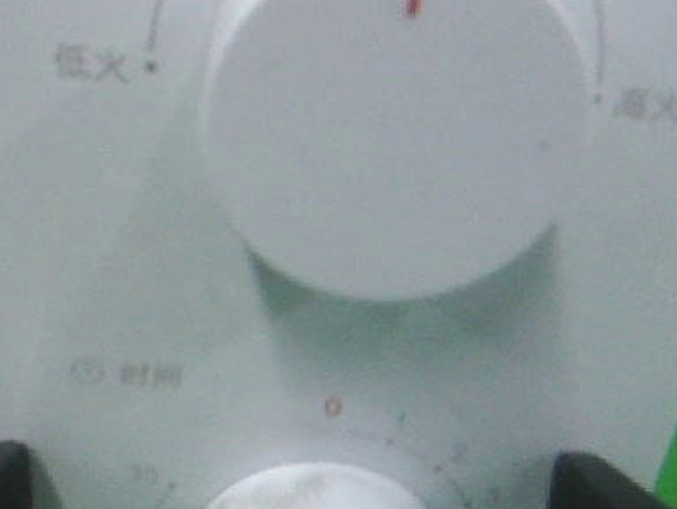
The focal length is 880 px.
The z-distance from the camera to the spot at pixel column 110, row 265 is 4.1 in.
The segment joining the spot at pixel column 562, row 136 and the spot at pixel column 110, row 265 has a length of 2.1 in.
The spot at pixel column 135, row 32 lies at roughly 3.6 in from the camera.
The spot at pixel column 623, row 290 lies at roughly 4.3 in from the camera.
